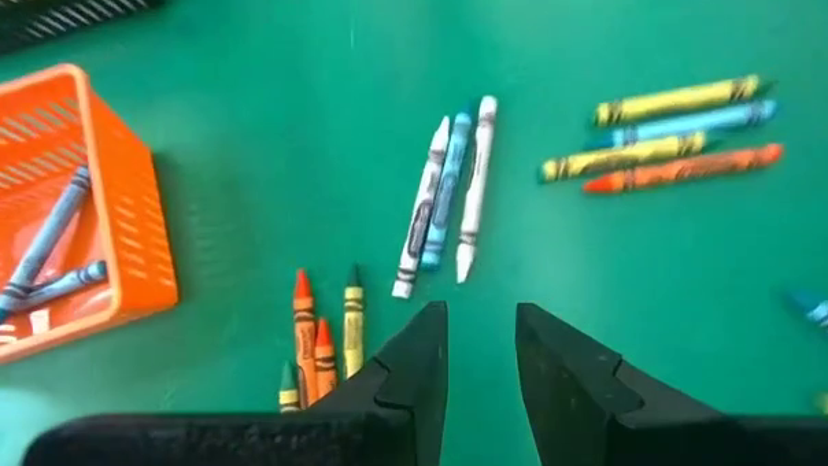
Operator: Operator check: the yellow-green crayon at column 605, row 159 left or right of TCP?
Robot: right
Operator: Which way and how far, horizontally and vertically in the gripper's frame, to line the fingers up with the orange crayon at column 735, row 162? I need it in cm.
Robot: right by 12.8, then up by 2.1
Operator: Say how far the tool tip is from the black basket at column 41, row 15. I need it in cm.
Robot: 29.6
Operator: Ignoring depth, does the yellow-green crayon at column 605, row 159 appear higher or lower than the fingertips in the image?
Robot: higher
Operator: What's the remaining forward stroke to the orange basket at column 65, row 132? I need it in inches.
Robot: 4.8
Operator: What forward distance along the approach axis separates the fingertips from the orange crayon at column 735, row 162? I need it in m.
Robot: 0.114
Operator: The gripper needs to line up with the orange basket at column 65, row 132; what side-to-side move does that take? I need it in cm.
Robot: left by 19.3
